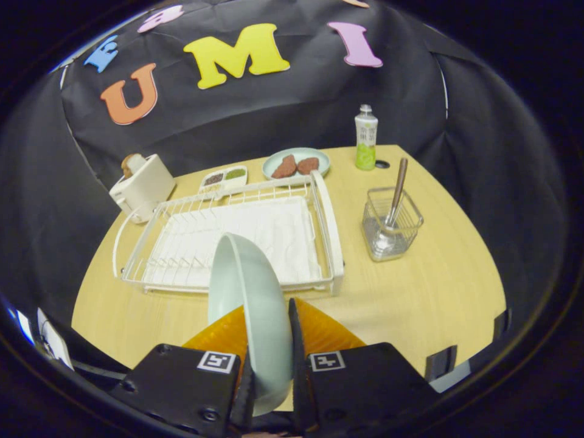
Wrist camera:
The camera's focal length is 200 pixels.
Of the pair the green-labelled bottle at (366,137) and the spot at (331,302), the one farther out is the green-labelled bottle at (366,137).
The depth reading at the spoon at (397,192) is 291mm.
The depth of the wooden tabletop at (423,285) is 251mm.
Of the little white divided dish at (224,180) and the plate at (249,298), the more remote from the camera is the little white divided dish.
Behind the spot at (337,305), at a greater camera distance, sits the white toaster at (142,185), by 173mm.
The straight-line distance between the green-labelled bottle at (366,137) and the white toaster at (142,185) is 636mm.
